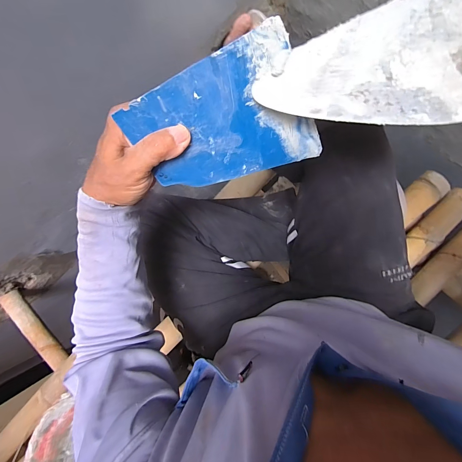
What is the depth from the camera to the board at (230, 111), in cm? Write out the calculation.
Opposite edges: (124, 135), (288, 34)
Actual span parallel to the image plane ≈ 16.4 cm
Span in pixels = √((288 - 124)² + (135 - 34)²) = 193 px
Focal length ≈ 280 px
Distance = focal length × actual span / span in pixels = 280 × 16.4 / 193 = 23.8 cm
